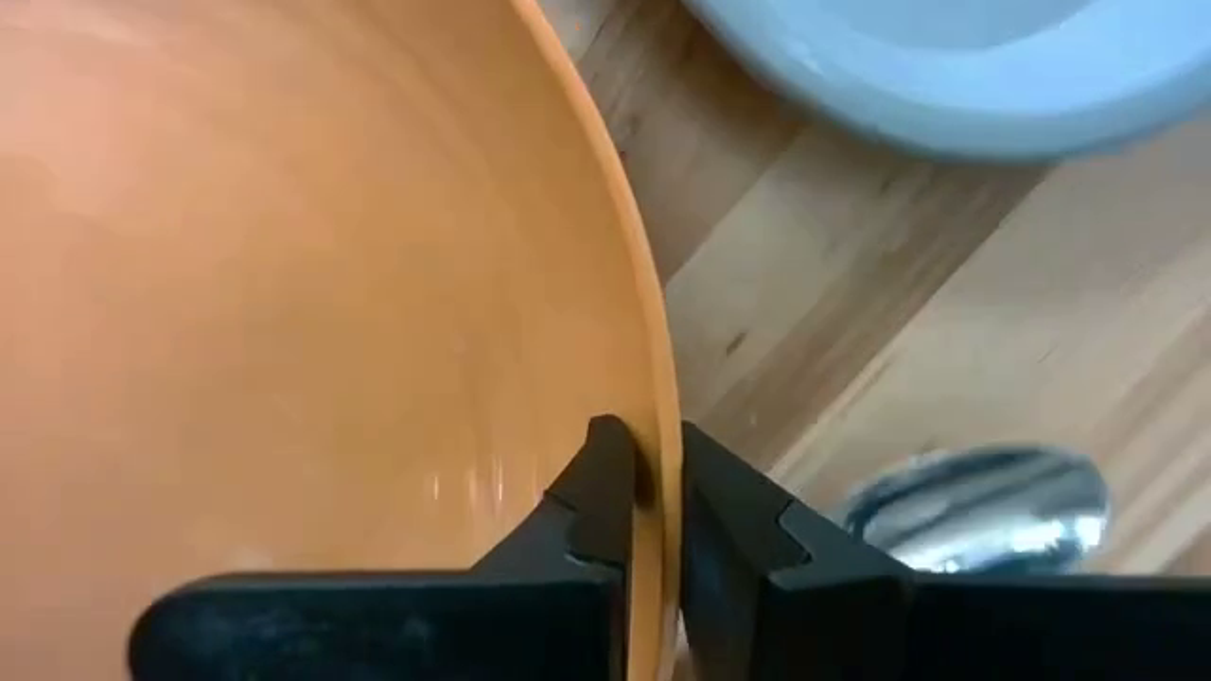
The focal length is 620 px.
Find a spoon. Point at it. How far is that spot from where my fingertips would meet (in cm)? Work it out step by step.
Where the fingertips would meet: at (666, 452), depth ≈ 11.0 cm
Spoon: at (994, 509), depth ≈ 13.0 cm
Ahead = object depth − fingertip depth = 13.0 − 11.0 = 2.0 cm
Right of the fingertips ≈ 7.2 cm
Down from the fingertips ≈ 1.6 cm
Total distance = √(ahead² + right² + down²) = √(2.0² + 7.2² + 1.6²) = 7.6 cm
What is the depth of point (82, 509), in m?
0.13
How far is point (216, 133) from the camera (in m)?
0.11
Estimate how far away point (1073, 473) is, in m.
0.13
